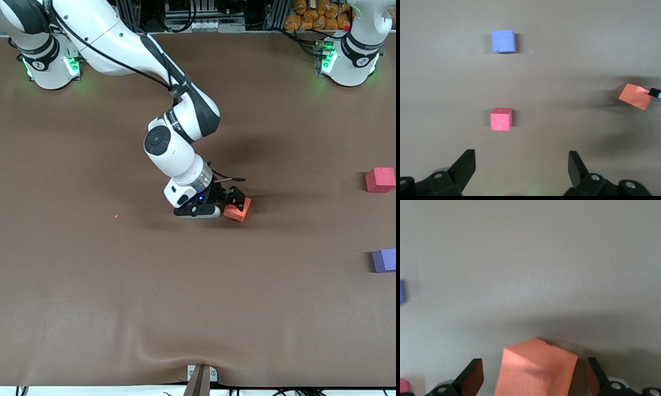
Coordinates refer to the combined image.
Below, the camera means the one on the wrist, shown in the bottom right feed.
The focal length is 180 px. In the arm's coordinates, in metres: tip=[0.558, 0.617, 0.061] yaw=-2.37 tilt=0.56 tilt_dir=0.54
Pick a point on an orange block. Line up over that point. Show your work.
Orange block: pixel (537, 374)
Spot straight below the gripper: (535, 361)
Error right in the image ≈ 0.007 m
Error up in the image ≈ -0.008 m
Image right, in the arm's axes = (cos(yaw), sin(yaw)) = (cos(-2.37), sin(-2.37)) = (-0.717, -0.697)
Image up, in the arm's axes = (-sin(yaw), cos(yaw)) = (0.697, -0.717)
Move = error right × image right + error up × image up = 0.007 × (-0.717, -0.697) + (-0.008) × (0.697, -0.717) = (-0.011, 0.001) m
Target = tip + move = (0.558, 0.617) + (-0.011, 0.001) = (0.547, 0.618) m
Distance to move = √((-0.011)² + 0.001²) = 0.011 m
Lined up before the move (within 0.02 m)? 0.011 < 0.02, so yes
